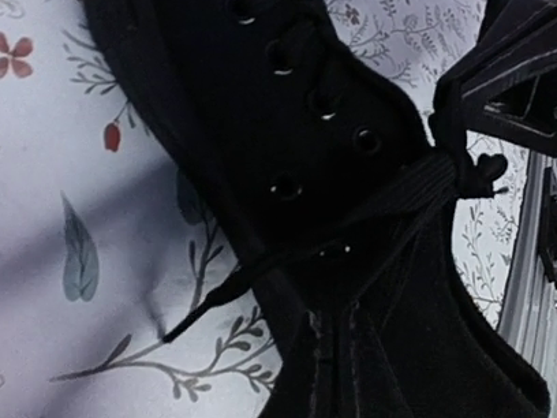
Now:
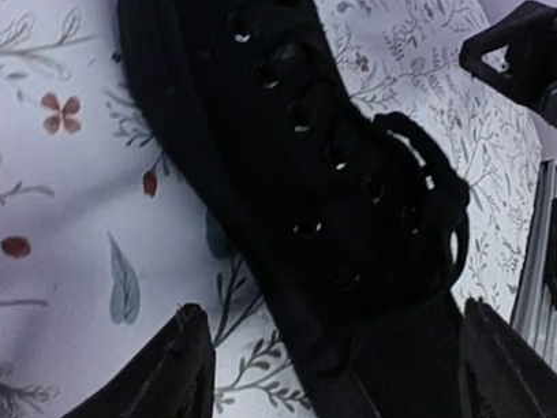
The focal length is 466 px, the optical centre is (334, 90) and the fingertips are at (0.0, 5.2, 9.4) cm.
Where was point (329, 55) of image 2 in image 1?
out of view
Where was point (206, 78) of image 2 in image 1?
[172, 12]
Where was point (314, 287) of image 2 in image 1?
[298, 258]
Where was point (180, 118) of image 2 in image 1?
[143, 59]
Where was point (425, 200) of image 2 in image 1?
[425, 155]
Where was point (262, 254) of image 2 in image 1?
[238, 218]
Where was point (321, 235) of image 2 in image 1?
[304, 198]
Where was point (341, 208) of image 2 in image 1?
[327, 167]
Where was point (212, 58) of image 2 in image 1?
out of view
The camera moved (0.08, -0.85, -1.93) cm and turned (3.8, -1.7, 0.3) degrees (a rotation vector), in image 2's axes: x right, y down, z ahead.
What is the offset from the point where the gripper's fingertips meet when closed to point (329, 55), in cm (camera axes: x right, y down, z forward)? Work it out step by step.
Same point in image 1: out of view, so can't triangulate
Depth ≈ 17.1 cm
Right of the camera = (x − centre x) × depth ÷ focal length = (329 − 334) × 17.1 ÷ 466 = -0.2 cm
Down from the camera = (y − centre y) × depth ÷ focal length = (55 − 90) × 17.1 ÷ 466 = -1.3 cm
Offset = (right, down, depth) − fingertips = (-0.2, -1.3, 17.1) − (0.0, 5.2, 9.4) = (-0.2, -6.5, 7.7) cm
Between the fingers? no
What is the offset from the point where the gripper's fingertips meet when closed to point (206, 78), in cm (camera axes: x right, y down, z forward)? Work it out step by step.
Same point in image 1: (172, 12)
Lens distortion: too large to triangulate
Depth ≈ 13.2 cm
Right of the camera = (x − centre x) × depth ÷ focal length = (206 − 334) × 13.2 ÷ 466 = -3.6 cm
Down from the camera = (y − centre y) × depth ÷ focal length = (78 − 90) × 13.2 ÷ 466 = -0.3 cm
Offset = (right, down, depth) − fingertips = (-3.6, -0.3, 13.2) − (0.0, 5.2, 9.4) = (-3.6, -5.5, 3.8) cm
Between the fingers? no
